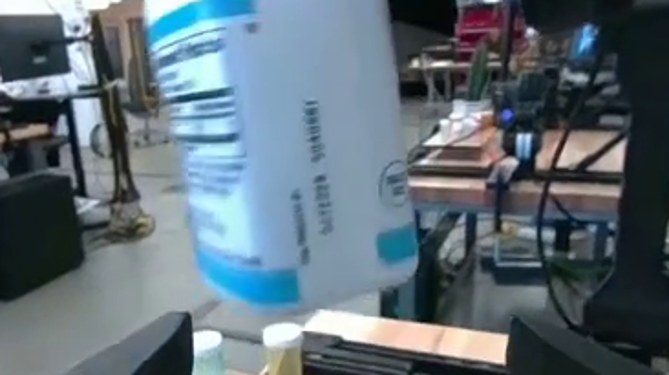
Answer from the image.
**Question:** Does a forward translation of 600 mm carry the gripper's fingertips past the point level with the yellowish vial?
**Answer:** yep

**Question:** Tell me if the yellowish vial is on the right or left side of the gripper as shown in the photo.
**Answer:** left

